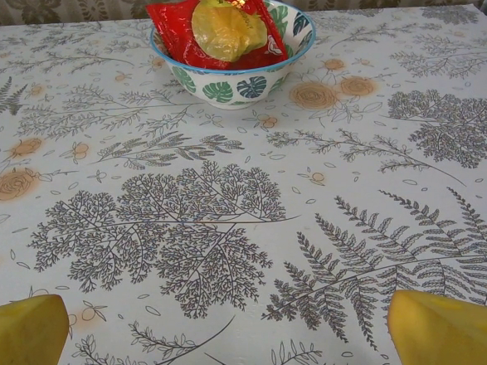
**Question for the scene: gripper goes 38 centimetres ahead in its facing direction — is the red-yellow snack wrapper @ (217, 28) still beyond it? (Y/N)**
N

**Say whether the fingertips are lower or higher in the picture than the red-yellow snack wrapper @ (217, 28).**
Lower

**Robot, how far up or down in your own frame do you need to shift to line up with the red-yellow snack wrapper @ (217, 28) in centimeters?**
Up: 7.6 centimetres

